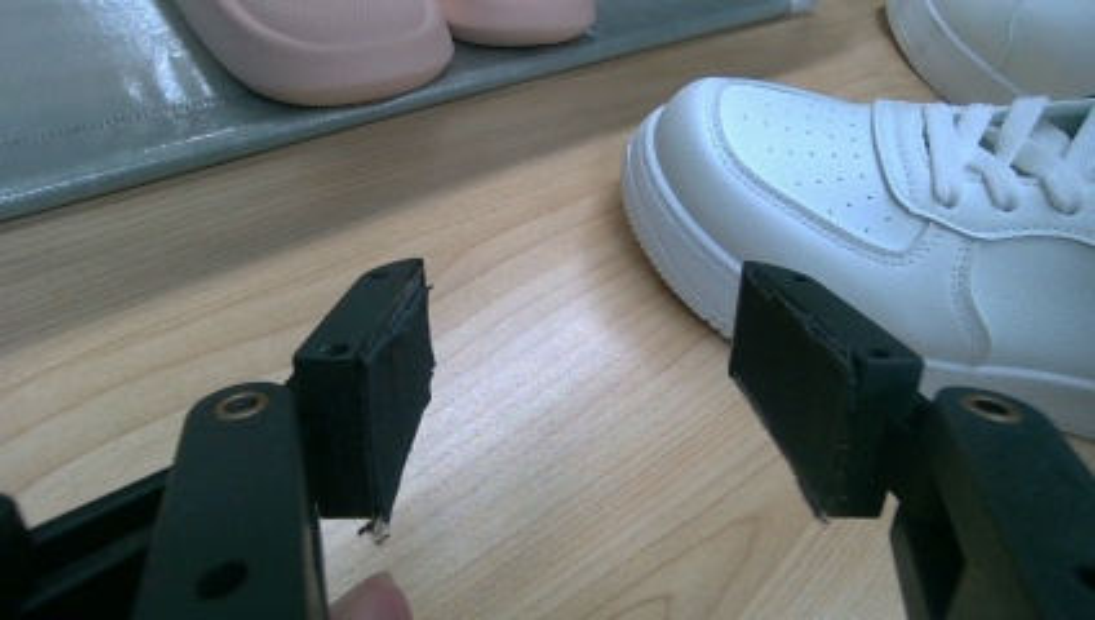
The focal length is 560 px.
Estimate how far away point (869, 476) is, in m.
0.078
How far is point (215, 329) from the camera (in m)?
0.165
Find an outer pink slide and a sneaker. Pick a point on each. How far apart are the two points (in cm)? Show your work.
Outer pink slide: pixel (321, 52), depth ~ 19.0 cm
Sneaker: pixel (915, 200), depth ~ 17.6 cm
Offset across the image ~ 20.0 cm
Depth offset = 19.0 - 17.6 = 1.4 cm
Distance = sqrt(offset across the image**2 + depth offset**2) = sqrt(20.0**2 + 1.4**2) = 20.0 cm
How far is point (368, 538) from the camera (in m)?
0.145
